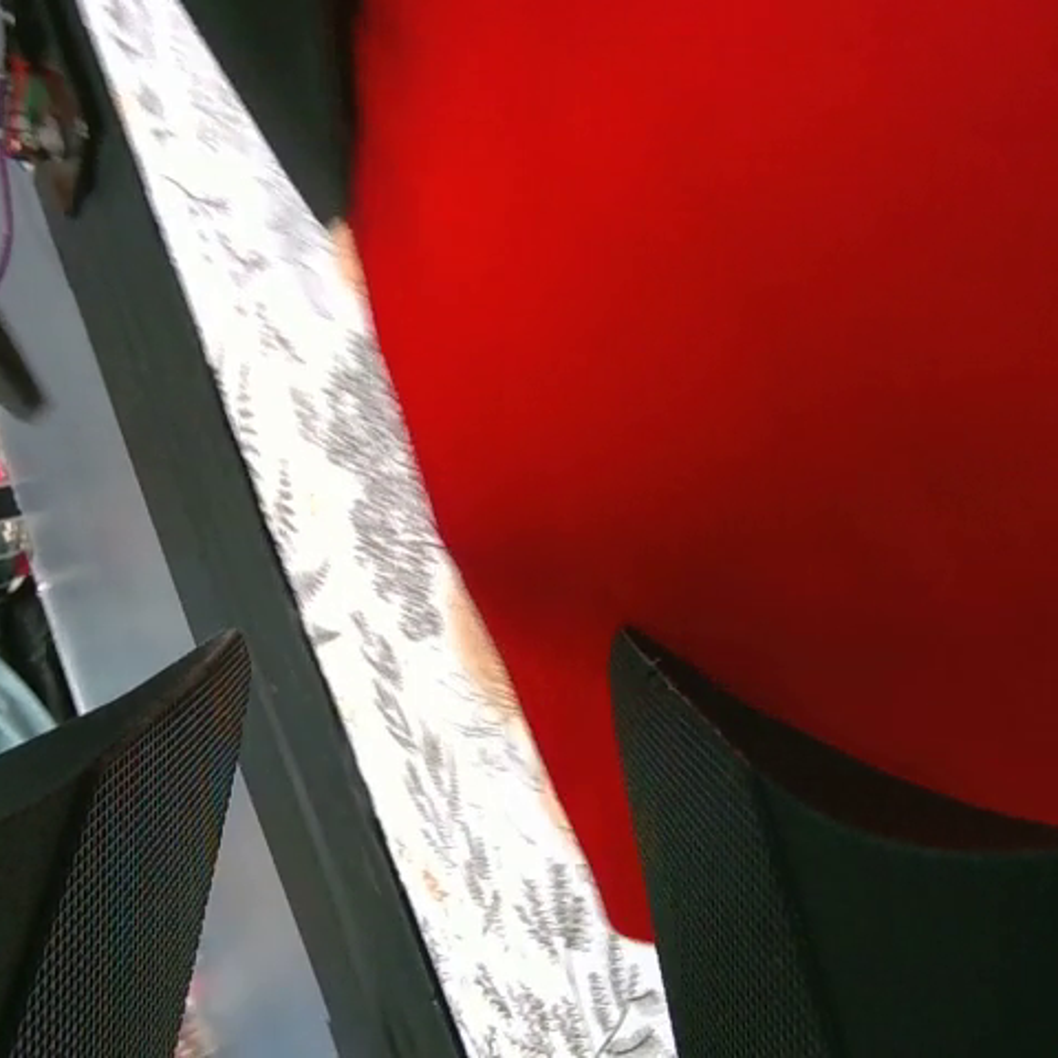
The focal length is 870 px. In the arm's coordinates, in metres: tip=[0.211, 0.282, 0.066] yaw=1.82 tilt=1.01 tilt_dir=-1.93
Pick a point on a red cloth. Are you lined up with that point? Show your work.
Red cloth: pixel (754, 287)
Spot straight below the gripper: (596, 589)
Gap right in the picture ≈ 0.029 m
Gap up in the picture ≈ 0.061 m
Picture right, in the arm's axes = (cos(yaw), sin(yaw)) = (cos(1.82), sin(1.82)) = (-0.247, 0.969)
Picture up, in the arm's axes = (-sin(yaw), cos(yaw)) = (-0.969, -0.247)
Move = gap right * picture right + gap up * picture up = 0.029 * (-0.247, 0.969) + 0.061 * (-0.969, -0.247) = (-0.066, 0.013) m
Goal = tip + move = (0.211, 0.282) + (-0.066, 0.013) = (0.145, 0.295) m
Length of the move = sqrt((-0.066)^2 + 0.013^2) = 0.067 m
Lined up (within 0.02 m)? 0.067 >= 0.02, so no
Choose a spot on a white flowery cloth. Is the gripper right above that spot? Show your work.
White flowery cloth: pixel (534, 970)
Spot straight below the gripper: (596, 589)
Gap right in the picture ≈ -0.021 m
Gap up in the picture ≈ -0.127 m
Picture right, in the arm's axes = (cos(yaw), sin(yaw)) = (cos(1.82), sin(1.82)) = (-0.247, 0.969)
Picture up, in the arm's axes = (-sin(yaw), cos(yaw)) = (-0.969, -0.247)
Move = gap right * picture right + gap up * picture up = -0.021 * (-0.247, 0.969) + (-0.127) * (-0.969, -0.247) = (0.128, 0.011) m
Goal = tip + move = (0.211, 0.282) + (0.128, 0.011) = (0.339, 0.293) m
Length of the move = sqrt(0.128^2 + 0.011^2) = 0.128 m
Lined up (within 0.02 m)? 0.128 >= 0.02, so no
